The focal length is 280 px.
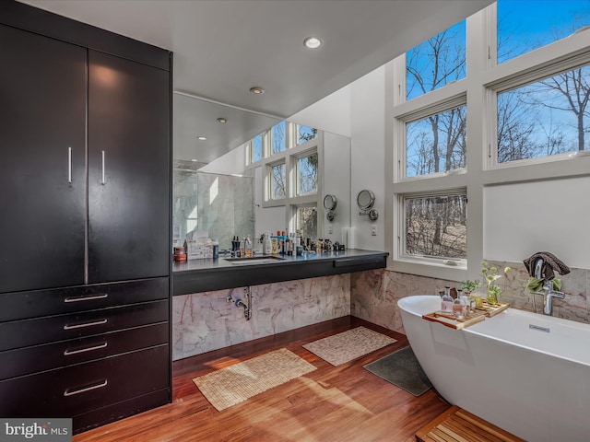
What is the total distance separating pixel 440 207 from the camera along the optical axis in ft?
9.73

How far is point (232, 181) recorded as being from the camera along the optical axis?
2.98 metres

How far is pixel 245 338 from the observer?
3.01 meters

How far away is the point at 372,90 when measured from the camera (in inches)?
139

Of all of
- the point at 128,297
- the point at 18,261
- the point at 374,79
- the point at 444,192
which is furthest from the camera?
the point at 374,79

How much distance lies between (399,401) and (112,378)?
1.92 meters

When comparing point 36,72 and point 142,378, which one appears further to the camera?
point 142,378

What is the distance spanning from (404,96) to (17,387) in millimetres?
3982

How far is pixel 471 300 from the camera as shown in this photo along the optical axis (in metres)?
2.21

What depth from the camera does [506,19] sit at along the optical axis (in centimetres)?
240

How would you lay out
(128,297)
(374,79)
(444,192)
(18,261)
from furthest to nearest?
1. (374,79)
2. (444,192)
3. (128,297)
4. (18,261)

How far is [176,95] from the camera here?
2.55 metres

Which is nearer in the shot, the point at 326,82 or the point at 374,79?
the point at 326,82

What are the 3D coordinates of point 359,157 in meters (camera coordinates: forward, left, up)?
(3.70, -0.85, 0.84)

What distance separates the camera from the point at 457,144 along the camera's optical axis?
280 cm

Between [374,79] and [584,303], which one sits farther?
[374,79]

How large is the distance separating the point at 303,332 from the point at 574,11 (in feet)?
11.9

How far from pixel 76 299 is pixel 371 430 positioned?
1937 millimetres

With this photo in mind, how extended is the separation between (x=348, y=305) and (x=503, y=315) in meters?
1.96

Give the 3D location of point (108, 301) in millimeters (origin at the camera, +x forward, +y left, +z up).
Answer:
(1757, 1160, -501)

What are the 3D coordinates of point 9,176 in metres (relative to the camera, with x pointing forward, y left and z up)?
(1.51, 1.53, 0.24)

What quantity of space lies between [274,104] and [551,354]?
278cm

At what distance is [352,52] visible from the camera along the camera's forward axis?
198cm
